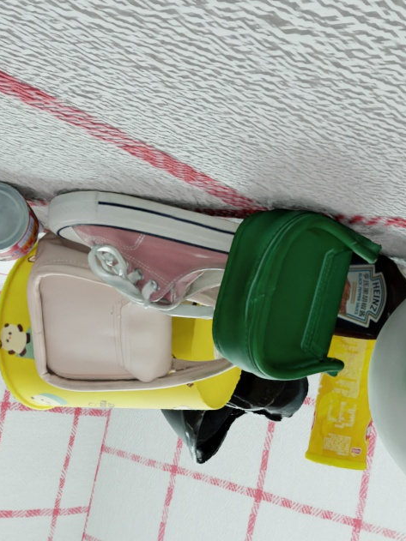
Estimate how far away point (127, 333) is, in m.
0.775
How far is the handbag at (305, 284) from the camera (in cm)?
60.7
